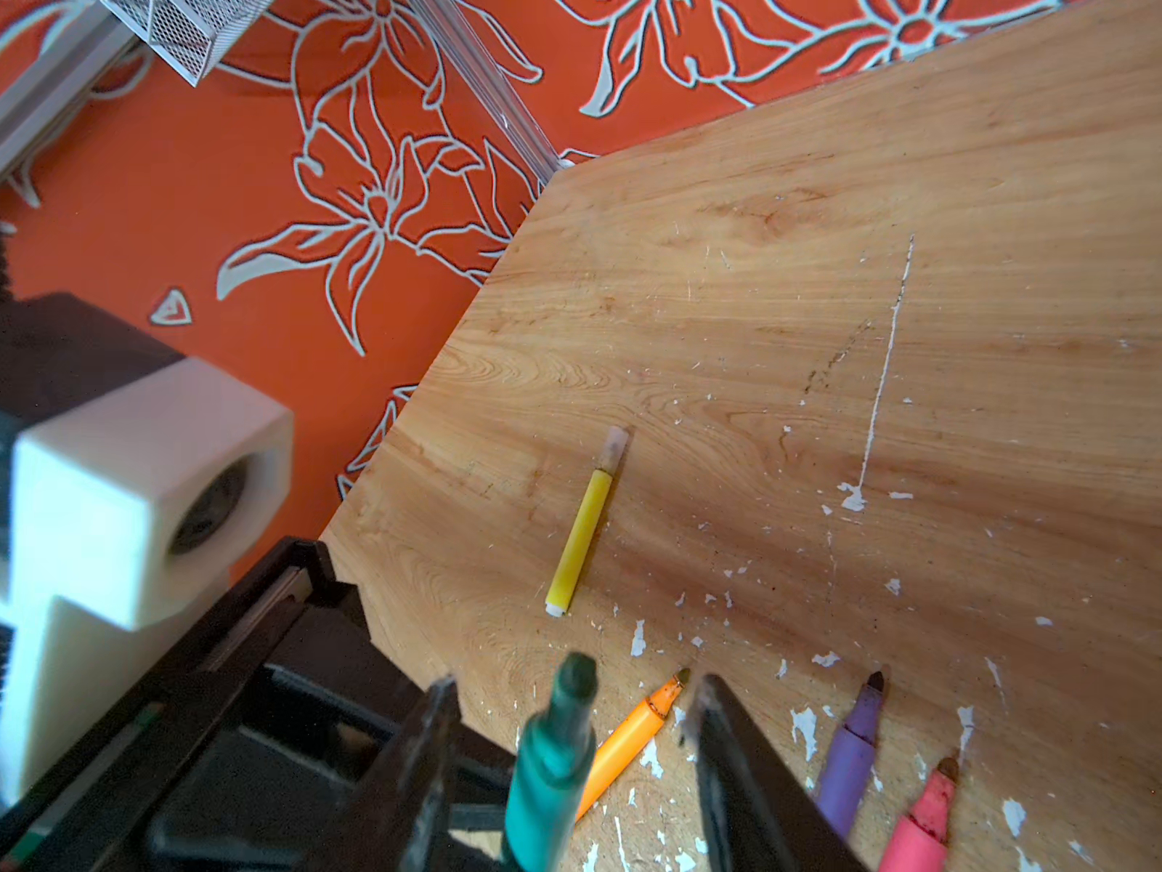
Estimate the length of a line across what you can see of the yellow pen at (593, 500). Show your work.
True size: about 13.5 cm
Edges: (552, 615), (620, 428)
Size in pixels = sqrt((620 - 552)^2 + (615 - 428)^2) = 199 px
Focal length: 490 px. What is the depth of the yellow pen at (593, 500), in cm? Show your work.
Distance = focal length * true size / size in pixels = 490 * 13.5 / 199 = 33.2 cm
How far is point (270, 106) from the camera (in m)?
0.559
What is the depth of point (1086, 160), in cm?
27.0
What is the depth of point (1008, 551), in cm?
20.7
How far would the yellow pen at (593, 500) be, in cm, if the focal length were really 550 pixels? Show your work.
Distance = focal length * true size / size in pixels = 550 * 13.5 / 199 = 37.3 cm
